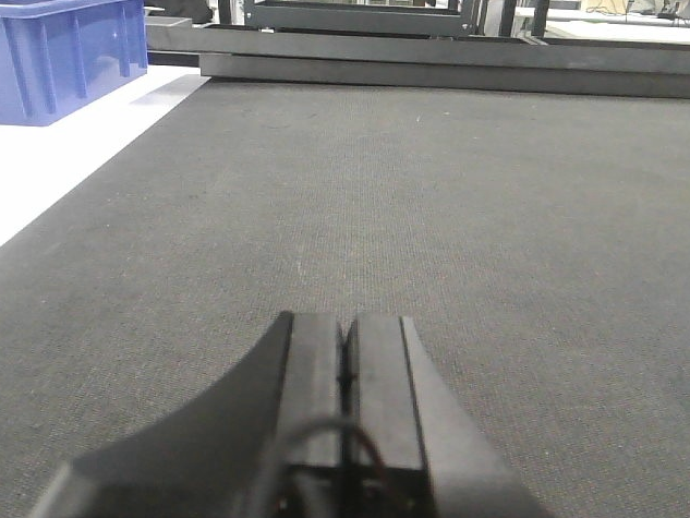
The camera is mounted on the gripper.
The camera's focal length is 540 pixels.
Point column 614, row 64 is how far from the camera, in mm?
Measured from the camera, point column 614, row 64 is 974mm away.
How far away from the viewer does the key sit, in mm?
This photo doesn't show any key.
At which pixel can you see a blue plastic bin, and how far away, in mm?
column 62, row 52, 771mm
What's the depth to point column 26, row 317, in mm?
The distance from the camera to point column 26, row 317 is 339mm.
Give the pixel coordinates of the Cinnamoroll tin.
I can't find the Cinnamoroll tin in this picture.
